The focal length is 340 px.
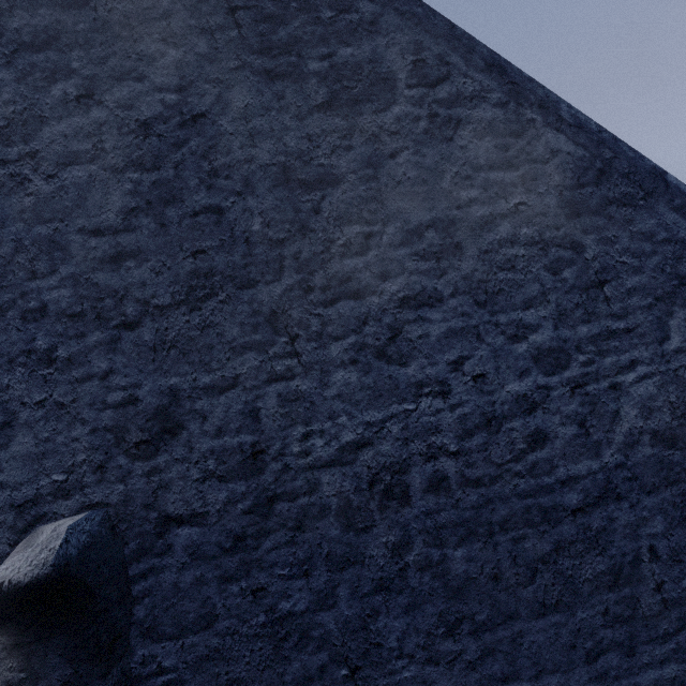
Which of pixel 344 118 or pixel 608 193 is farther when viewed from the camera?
pixel 608 193

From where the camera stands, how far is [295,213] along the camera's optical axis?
1.95 metres

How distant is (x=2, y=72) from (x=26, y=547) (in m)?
2.47

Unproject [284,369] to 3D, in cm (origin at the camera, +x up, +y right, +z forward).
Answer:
(-15, -33, 191)

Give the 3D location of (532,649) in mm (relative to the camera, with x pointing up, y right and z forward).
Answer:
(-1786, 1104, 2002)

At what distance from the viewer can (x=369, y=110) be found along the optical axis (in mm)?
2006

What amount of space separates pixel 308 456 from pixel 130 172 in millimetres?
1843

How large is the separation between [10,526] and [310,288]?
199 centimetres

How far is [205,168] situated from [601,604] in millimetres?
3430

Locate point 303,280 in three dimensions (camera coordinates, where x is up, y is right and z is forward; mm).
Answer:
(354, -221, 1938)

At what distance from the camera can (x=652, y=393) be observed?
211 cm

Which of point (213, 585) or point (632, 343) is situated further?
point (632, 343)

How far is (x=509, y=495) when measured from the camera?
6.61ft

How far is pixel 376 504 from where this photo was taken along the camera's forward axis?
6.38ft

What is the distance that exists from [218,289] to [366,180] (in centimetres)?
105

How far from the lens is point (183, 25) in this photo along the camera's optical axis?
6.33 ft

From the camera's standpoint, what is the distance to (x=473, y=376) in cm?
201

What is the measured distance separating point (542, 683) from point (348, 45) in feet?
12.8

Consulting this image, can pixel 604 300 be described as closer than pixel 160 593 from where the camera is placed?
No

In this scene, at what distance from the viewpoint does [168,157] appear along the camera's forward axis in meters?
1.90

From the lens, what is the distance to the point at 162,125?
1900 millimetres
